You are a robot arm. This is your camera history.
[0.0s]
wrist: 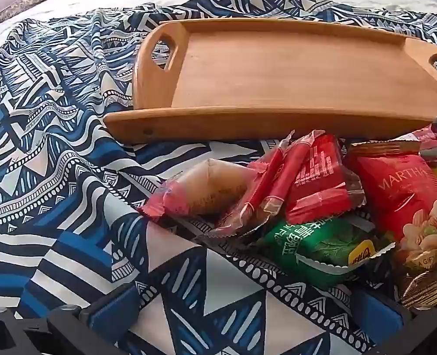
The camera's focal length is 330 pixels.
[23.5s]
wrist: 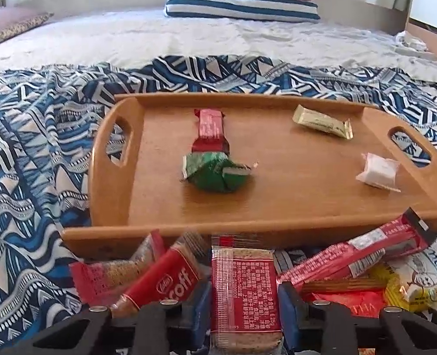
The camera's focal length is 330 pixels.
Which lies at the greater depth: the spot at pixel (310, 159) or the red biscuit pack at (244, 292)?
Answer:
spot at pixel (310, 159)
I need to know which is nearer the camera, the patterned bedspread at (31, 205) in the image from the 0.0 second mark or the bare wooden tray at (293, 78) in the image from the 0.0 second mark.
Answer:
patterned bedspread
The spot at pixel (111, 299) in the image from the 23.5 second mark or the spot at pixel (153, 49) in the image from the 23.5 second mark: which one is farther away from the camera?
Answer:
spot at pixel (153, 49) in the image from the 23.5 second mark
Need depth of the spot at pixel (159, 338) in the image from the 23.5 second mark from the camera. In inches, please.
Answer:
3.0
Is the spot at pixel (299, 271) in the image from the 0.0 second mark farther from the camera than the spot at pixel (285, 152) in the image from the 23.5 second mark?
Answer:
no
